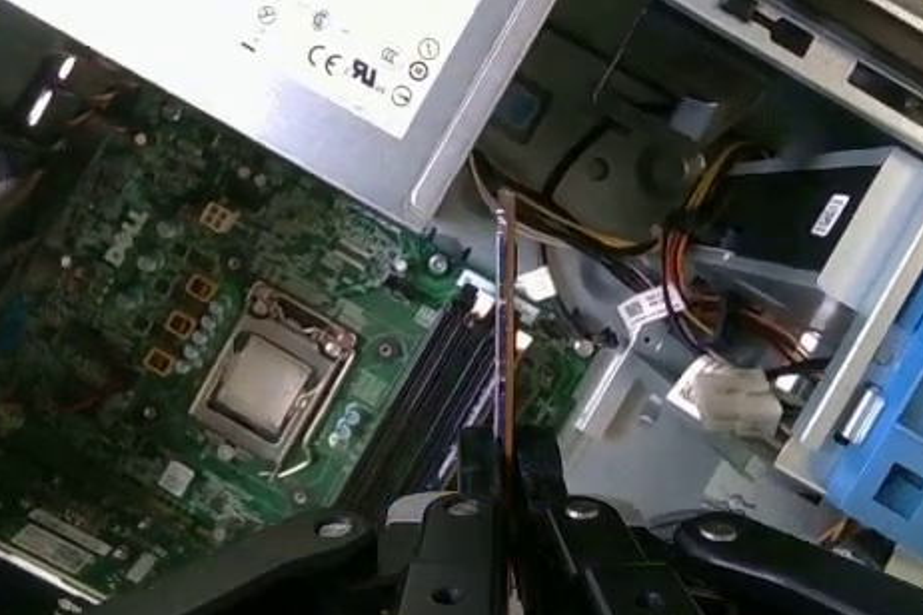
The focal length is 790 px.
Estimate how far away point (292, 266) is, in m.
0.342
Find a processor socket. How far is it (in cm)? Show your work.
Position in the image: (270, 386)
Opposite edges: (237, 446), (309, 311)
Span in pixels = sqrt((309 - 237)^2 + (446 - 311)^2) = 153 px
Real span: about 6.7 cm
Distance = focal length * real span / span in pixels = 790 * 6.7 / 153 = 34.6 cm
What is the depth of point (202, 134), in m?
0.340
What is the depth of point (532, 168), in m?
0.350
